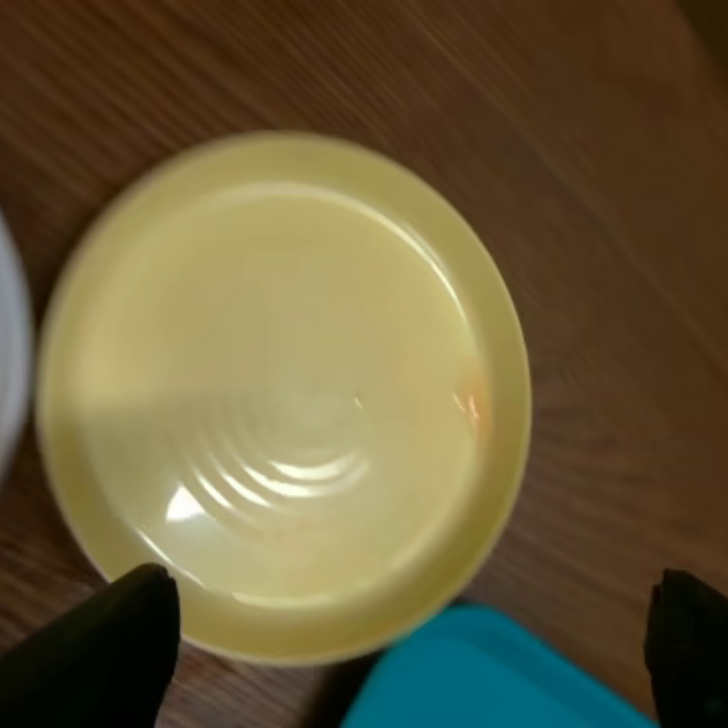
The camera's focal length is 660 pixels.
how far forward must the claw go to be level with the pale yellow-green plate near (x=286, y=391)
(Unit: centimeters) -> 14.7
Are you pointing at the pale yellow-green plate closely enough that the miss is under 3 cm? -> nope
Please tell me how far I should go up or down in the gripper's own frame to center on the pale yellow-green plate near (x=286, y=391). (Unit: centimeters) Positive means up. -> -4.5
